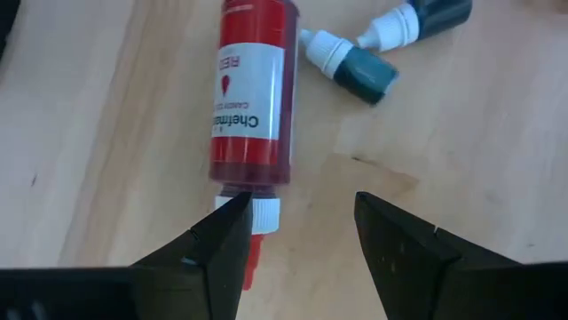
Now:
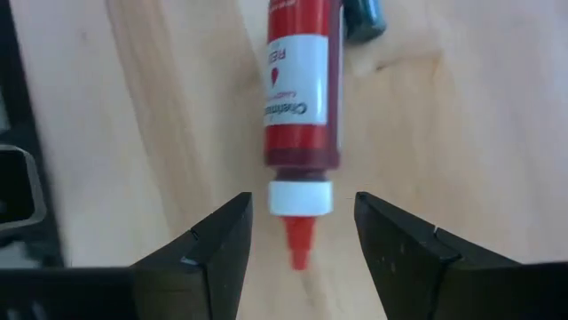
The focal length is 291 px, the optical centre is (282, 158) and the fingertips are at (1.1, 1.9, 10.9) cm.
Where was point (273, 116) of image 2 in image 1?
[223, 126]
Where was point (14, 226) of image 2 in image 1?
out of view
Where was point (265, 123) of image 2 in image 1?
[214, 133]
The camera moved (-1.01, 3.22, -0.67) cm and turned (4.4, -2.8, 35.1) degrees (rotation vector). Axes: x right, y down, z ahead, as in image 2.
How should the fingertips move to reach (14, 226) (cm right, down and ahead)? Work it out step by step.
In image 1: out of view, so can't triangulate
Depth by eye ≈ 14.7 cm
Right of the camera ≈ -13.7 cm
Down from the camera ≈ 3.5 cm
From the fingertips = (right, down, depth) − fingertips = (-13.7, 3.5, 14.7) − (1.1, 1.9, 10.9) = (-14.8, 1.6, 3.8) cm
Between the fingers? no
